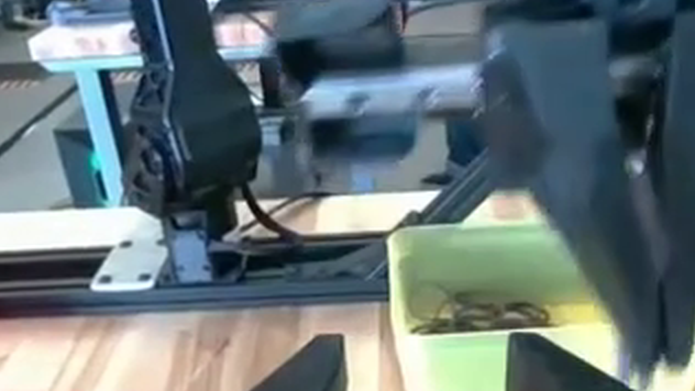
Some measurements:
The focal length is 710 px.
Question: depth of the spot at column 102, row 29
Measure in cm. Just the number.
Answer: 153.5

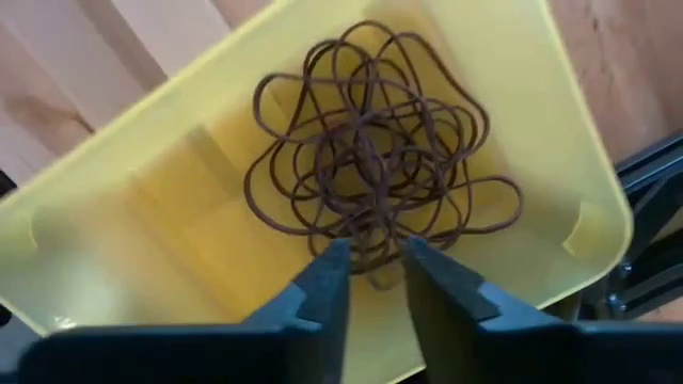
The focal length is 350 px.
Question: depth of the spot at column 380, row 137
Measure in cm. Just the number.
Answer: 16.3

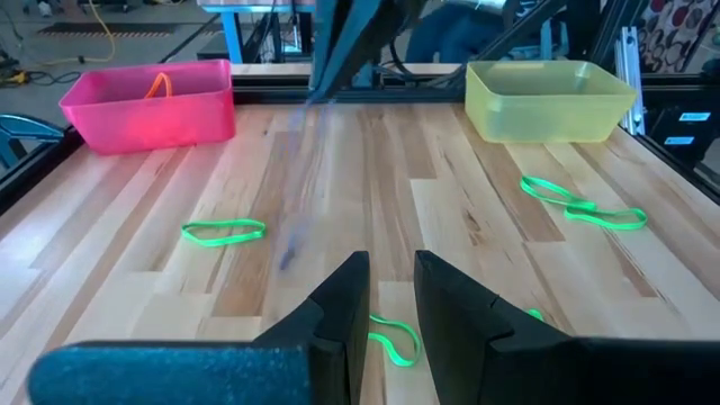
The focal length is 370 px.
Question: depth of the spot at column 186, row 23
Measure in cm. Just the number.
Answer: 423.6

